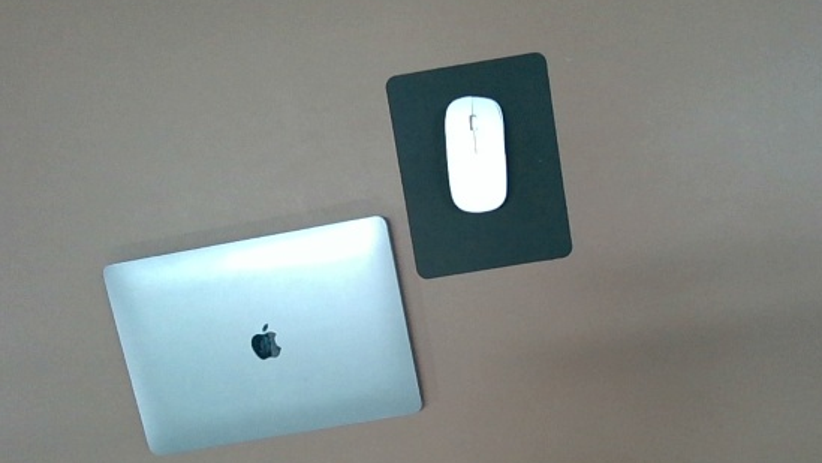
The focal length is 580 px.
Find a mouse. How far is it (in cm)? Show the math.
Location: (476, 156)
Endpoints: (471, 96), (480, 212)
Span in pixels = √((480 − 471)² + (212 − 96)²) = 116 px
Actual span ≈ 11.2 cm
Depth = focal length × actual span ÷ span in pixels = 580 × 11.2 ÷ 116 = 56.0 cm
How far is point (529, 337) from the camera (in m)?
0.617
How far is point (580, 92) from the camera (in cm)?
58.6
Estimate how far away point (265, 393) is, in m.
0.618
